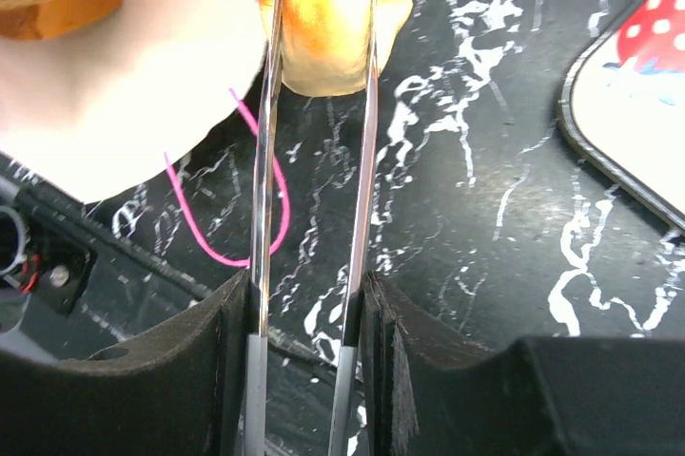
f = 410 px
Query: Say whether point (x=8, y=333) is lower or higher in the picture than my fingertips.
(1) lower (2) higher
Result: (1) lower
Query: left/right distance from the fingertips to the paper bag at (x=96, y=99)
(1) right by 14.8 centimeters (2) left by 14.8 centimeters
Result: (2) left by 14.8 centimeters
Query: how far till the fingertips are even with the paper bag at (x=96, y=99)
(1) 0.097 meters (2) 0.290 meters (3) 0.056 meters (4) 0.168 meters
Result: (4) 0.168 meters
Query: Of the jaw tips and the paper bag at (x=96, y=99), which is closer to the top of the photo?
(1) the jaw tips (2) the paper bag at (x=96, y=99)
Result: (2) the paper bag at (x=96, y=99)
